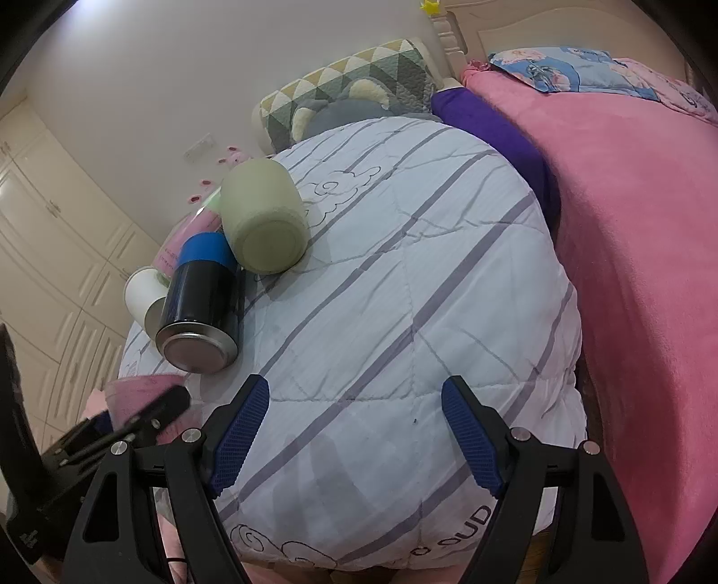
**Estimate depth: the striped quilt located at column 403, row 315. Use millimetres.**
146 millimetres from the camera.

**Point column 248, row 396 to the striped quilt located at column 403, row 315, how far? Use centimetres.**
8.8 centimetres or so.

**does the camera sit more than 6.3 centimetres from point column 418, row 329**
Yes.

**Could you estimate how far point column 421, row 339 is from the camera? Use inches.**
The camera is 5.3 inches from point column 421, row 339.

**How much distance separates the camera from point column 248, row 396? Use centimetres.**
Approximately 9.6 centimetres.

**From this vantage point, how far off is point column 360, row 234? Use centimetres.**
I'd say 20.2 centimetres.

